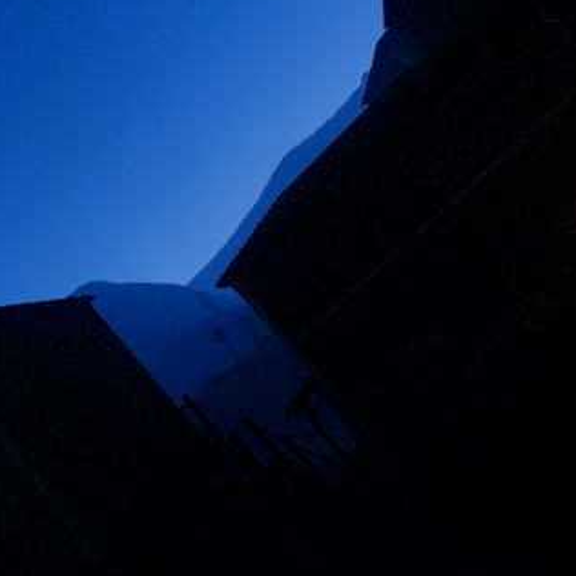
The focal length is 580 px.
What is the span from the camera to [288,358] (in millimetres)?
43096

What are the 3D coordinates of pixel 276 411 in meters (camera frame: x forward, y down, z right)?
(37.90, 8.03, -1.11)

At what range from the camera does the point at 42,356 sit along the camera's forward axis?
1542cm

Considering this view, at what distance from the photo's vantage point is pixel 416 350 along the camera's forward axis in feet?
41.4

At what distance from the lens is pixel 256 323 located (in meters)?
65.4

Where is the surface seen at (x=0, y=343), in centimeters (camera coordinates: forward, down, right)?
(1427, 150, -760)

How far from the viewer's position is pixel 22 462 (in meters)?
12.0

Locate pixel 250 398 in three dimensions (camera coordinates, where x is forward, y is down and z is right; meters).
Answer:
(39.10, 7.49, -2.84)

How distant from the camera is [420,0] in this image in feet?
58.3

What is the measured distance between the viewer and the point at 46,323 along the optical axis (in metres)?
16.9

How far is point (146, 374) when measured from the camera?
779 inches

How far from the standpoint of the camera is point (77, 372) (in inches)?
641
